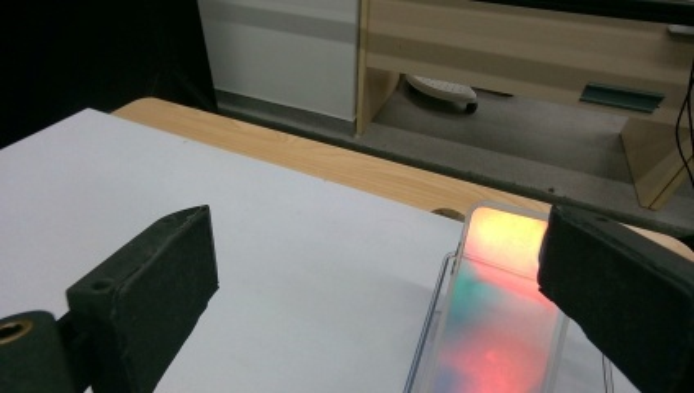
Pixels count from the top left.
- Tell me the distance from the viewpoint to point (x=151, y=112).
- 0.58 metres
- depth of point (x=185, y=159)
- 0.45 metres
- How far off is point (x=450, y=53) from whoever took this picture?
- 1.28 metres
- Work out how far point (x=347, y=67) is from the camera's viewpoint.
- 1.45 metres
- What's the 3D distance point (x=185, y=159) to point (x=151, y=112)?
- 0.20 metres
